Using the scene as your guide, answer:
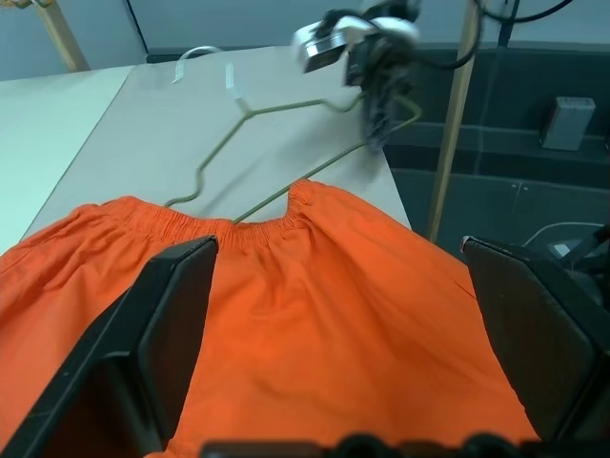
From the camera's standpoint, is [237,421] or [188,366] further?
[237,421]

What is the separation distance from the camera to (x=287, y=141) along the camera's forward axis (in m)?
0.46

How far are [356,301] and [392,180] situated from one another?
165mm

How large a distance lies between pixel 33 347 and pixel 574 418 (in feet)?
1.03

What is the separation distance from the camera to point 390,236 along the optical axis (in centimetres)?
26.8

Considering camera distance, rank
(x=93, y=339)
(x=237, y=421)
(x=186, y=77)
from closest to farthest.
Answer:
(x=93, y=339), (x=237, y=421), (x=186, y=77)

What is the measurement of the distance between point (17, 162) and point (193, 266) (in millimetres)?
546

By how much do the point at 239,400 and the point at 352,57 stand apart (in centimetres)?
32.7

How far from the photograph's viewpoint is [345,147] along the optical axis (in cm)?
43.9

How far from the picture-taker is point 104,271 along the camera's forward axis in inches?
12.27

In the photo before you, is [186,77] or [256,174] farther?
[186,77]

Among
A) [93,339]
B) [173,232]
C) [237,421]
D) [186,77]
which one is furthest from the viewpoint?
[186,77]

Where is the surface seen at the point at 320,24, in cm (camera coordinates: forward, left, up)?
(36.7, -1.7, 20.0)

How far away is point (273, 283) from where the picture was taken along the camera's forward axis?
29.2cm

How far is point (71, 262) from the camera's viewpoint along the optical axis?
321mm

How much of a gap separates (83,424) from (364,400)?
20.5 cm

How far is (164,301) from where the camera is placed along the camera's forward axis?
0.07 meters

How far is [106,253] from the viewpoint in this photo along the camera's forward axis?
32.9 centimetres

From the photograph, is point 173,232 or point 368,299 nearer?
point 368,299

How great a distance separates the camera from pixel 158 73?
66.3 centimetres

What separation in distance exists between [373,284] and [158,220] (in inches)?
8.43

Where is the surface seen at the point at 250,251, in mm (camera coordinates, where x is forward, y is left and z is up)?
(311, 44, -19)

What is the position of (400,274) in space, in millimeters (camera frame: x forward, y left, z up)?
(249, -65, -31)
